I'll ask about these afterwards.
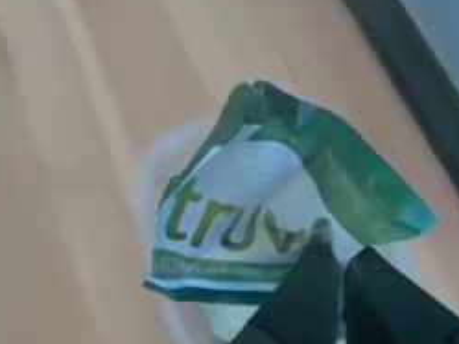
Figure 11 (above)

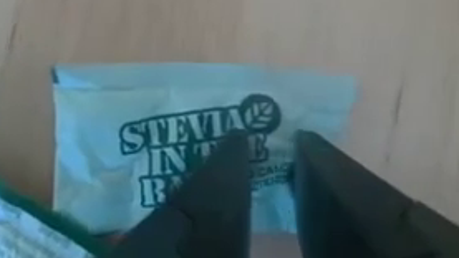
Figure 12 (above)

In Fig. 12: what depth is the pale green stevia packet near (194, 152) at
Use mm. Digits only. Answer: 92
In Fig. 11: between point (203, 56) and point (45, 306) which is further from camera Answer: point (203, 56)
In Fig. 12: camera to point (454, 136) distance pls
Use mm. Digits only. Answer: 104
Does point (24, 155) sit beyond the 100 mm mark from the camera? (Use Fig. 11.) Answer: Yes.
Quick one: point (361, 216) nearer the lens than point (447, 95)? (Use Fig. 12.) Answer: Yes.
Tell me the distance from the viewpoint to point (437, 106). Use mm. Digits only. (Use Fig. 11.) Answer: 307
